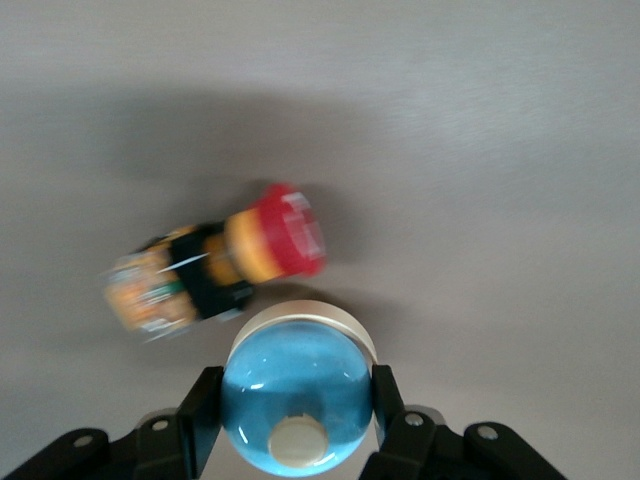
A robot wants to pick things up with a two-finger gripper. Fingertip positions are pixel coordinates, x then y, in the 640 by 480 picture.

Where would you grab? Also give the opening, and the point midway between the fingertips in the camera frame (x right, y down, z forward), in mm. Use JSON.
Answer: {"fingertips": [[190, 193], [258, 316]], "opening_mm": 61, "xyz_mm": [-41, 7, 164]}

